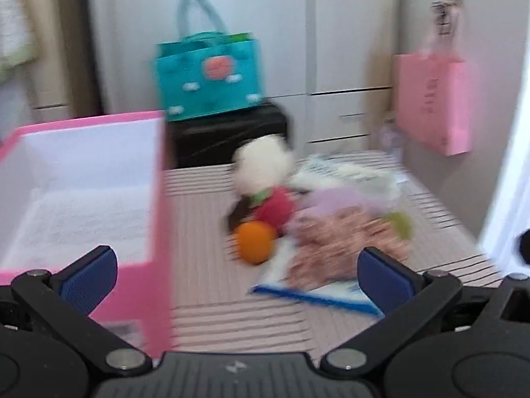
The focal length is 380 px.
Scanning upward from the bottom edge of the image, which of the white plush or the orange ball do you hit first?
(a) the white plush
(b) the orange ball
b
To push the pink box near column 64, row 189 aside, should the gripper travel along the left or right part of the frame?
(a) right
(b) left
b
